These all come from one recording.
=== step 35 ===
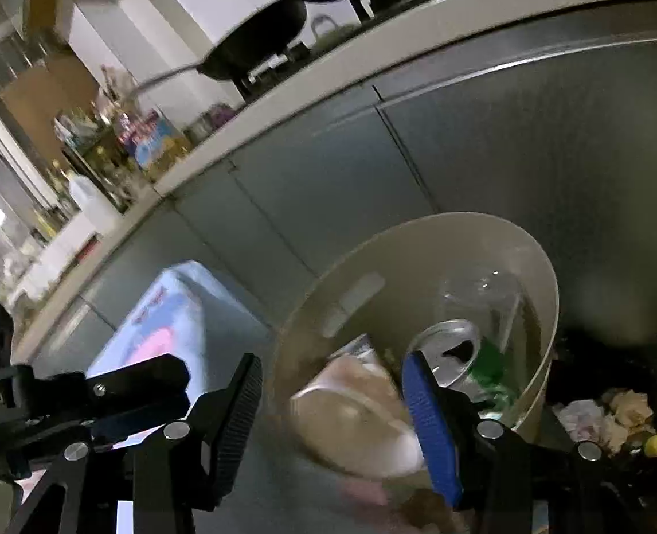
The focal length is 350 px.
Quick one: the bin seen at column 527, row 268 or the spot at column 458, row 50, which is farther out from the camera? The spot at column 458, row 50.
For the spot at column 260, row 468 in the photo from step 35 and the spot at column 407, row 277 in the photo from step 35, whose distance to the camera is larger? The spot at column 407, row 277 in the photo from step 35.
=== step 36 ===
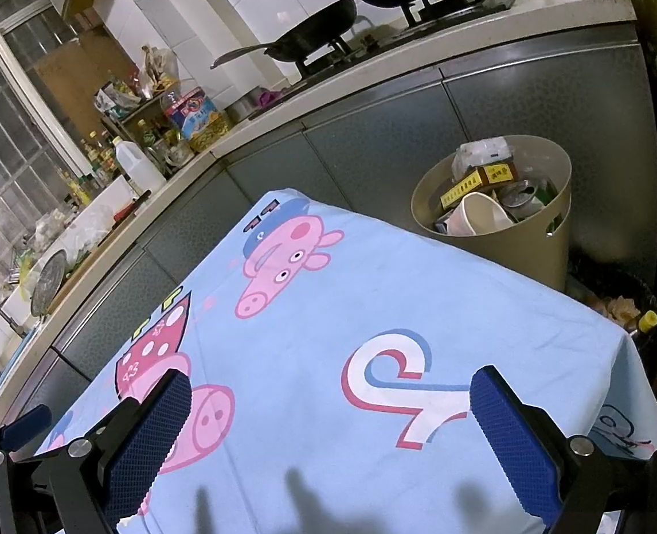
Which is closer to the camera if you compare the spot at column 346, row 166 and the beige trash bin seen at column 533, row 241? The beige trash bin seen at column 533, row 241.
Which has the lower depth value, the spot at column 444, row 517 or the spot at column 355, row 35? The spot at column 444, row 517.
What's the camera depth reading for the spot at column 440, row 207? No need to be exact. 480 mm.
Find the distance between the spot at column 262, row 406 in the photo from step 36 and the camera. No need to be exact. 295 mm.
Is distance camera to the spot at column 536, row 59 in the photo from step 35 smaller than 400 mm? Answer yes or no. Yes.
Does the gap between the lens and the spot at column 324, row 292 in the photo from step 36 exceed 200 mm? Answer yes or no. Yes.
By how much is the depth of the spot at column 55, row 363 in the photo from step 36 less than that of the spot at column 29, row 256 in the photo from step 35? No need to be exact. 366 mm.
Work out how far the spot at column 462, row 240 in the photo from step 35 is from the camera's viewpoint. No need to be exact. 261 mm.
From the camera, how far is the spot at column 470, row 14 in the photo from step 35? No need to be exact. 223 mm.
